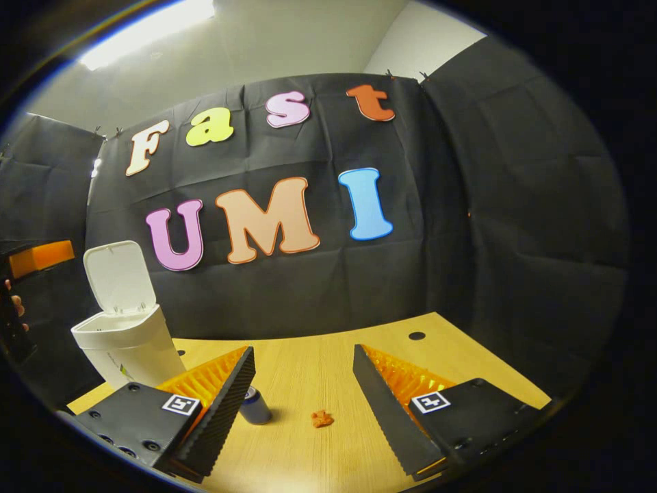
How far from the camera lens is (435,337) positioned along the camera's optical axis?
65.8 centimetres

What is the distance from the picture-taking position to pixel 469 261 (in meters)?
0.98

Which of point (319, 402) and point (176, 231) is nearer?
point (319, 402)

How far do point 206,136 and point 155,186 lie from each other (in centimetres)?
34.6

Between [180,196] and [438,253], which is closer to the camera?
[180,196]

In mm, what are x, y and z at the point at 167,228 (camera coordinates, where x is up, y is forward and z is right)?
(106, 767, -665)

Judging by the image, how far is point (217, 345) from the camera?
0.78m

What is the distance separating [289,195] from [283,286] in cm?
42.3

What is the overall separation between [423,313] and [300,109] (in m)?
1.24

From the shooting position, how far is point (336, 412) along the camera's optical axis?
14.69 inches

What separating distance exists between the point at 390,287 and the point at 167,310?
995mm

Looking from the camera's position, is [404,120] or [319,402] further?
[404,120]

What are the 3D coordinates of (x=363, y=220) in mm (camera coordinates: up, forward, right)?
(122, 916, 146)

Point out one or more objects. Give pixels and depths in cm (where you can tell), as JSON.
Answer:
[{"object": "pop can", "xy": [255, 405], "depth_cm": 32.6}, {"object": "crumpled paper", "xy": [321, 419], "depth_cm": 34.8}, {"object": "garbage bin", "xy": [131, 349]}]

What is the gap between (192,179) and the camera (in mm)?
799

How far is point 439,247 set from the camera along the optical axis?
946 millimetres

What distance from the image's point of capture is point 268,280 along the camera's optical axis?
0.88m

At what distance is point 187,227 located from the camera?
2.624 feet
